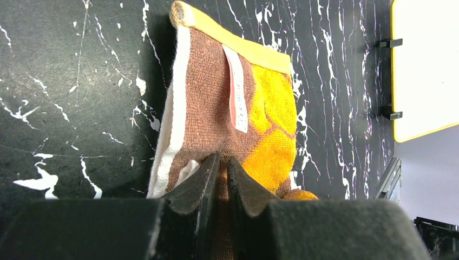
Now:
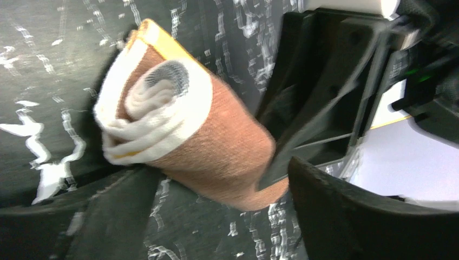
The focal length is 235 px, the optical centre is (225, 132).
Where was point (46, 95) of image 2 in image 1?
[64, 143]
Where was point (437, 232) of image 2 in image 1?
on the gripper
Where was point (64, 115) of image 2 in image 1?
[83, 163]
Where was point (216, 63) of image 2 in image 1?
hidden
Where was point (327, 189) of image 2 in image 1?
on the gripper
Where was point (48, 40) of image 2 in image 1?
[66, 87]
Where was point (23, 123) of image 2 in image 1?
[41, 176]
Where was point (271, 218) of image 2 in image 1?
hidden
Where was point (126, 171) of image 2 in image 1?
on the gripper
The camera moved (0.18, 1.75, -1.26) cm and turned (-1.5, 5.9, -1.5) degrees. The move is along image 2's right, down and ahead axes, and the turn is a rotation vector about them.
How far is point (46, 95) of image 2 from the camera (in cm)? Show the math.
In image 1: (64, 143)
Lens distortion: small
Corrected for the turn = (64, 143) rotated by (1.5, -5.9, 1.5) degrees = (26, 133)
Shift in y = 133 - 95 = 38 px
Pixels from centre = 133 - 132 = 1 px
Depth = (focal length * move down - pixels from centre * move ahead) / shift = (235 * 1.75 - 1 * (-1.26)) / 38 = (411.25 - (-1.26)) / 38 = 412.51 / 38 = 10.9 cm
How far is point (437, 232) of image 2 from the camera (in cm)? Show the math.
In image 1: it moves with the camera, so can't triangulate
Depth ~ 4.6 cm
